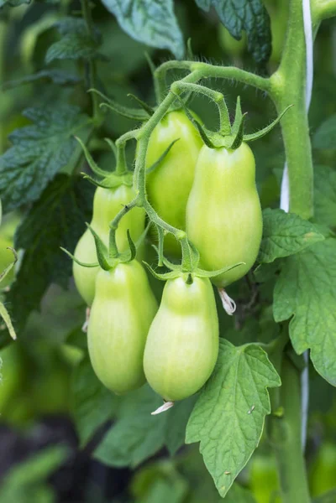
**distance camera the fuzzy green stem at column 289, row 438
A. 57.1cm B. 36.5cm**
A. 57.1cm

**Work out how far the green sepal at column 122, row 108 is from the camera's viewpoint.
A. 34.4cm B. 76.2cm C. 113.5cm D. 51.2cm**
D. 51.2cm

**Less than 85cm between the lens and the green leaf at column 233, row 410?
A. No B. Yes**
B. Yes

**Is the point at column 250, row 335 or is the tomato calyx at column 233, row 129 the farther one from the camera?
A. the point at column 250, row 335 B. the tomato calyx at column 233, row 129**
A. the point at column 250, row 335

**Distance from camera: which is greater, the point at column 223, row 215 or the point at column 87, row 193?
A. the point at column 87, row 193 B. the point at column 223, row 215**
A. the point at column 87, row 193

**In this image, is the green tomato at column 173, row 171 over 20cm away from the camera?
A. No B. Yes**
B. Yes

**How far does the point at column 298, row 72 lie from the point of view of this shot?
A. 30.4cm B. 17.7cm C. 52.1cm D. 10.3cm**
C. 52.1cm

